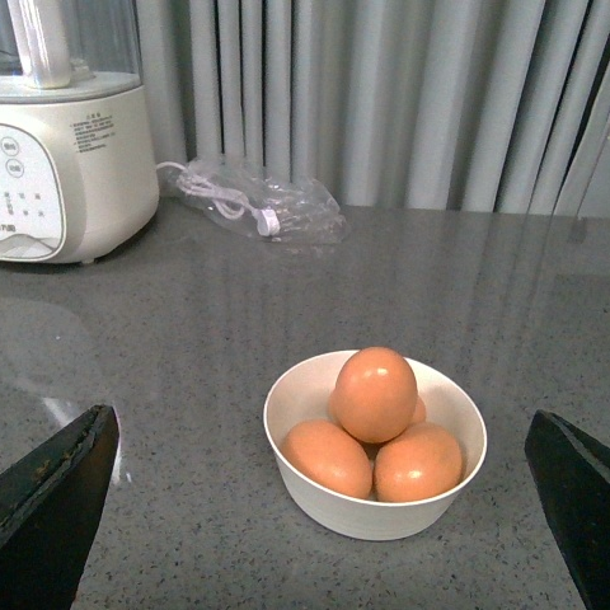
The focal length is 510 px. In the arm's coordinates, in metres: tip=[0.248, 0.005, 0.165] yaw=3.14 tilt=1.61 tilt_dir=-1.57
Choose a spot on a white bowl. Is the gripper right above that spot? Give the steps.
White bowl: at (374, 514)
Going straight down, the gripper lands: below the image
Gap right in the image ~ 0.036 m
Gap up in the image ~ 0.086 m
Image right, in the arm's axes = (cos(yaw), sin(yaw)) = (cos(3.14), sin(3.14)) = (-1.000, 0.002)
Image up, in the arm's axes = (-sin(yaw), cos(yaw)) = (-0.002, -1.000)
Move = gap right * image right + gap up * image up = 0.036 * (-1.000, 0.002) + 0.086 * (-0.002, -1.000) = (-0.036, -0.086) m
Goal = tip + move = (0.248, 0.005) + (-0.036, -0.086) = (0.212, -0.081) m
Length of the move = sqrt((-0.036)**2 + (-0.086)**2) = 0.093 m
Lined up (within 0.02 m)? 0.093 >= 0.02, so no
